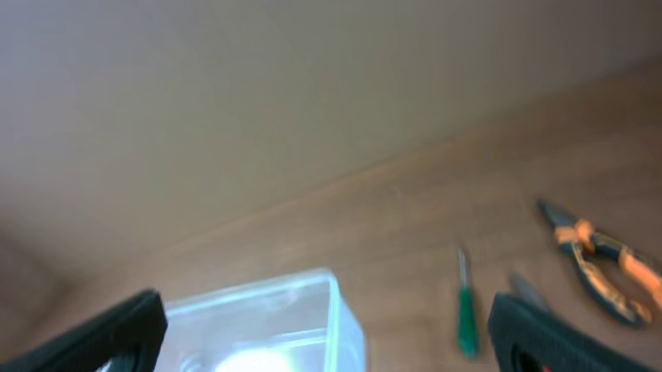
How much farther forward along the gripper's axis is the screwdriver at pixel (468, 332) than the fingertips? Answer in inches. About 6 in, forward only.
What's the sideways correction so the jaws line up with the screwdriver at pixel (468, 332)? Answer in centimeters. 13 cm right to line up with the screwdriver at pixel (468, 332).
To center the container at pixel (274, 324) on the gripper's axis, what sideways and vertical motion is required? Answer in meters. In the gripper's frame, pointing the fingers straight at the container at pixel (274, 324) calls for a shift of 0.07 m left and 0.25 m down.
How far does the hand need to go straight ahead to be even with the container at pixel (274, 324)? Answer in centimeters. About 23 cm along the axis.
